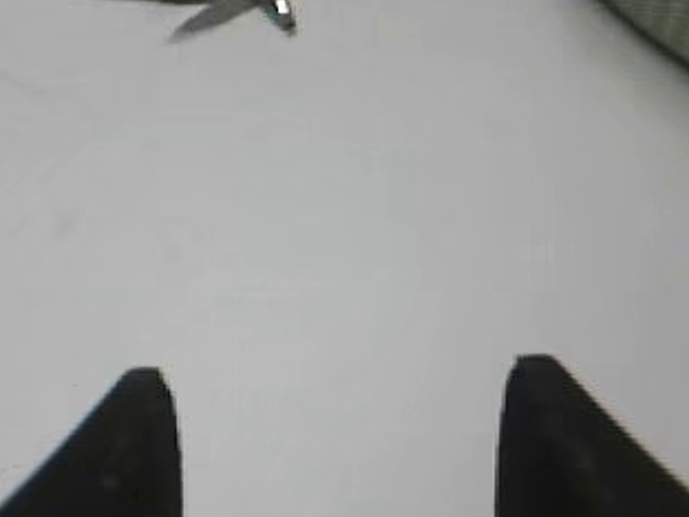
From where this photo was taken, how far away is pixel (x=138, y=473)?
About 97 millimeters from the camera.
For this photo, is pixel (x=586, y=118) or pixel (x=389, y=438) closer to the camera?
Going with pixel (x=389, y=438).
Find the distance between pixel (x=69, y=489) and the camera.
Close to 91 millimeters.
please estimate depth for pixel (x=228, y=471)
Approximately 360 millimeters.
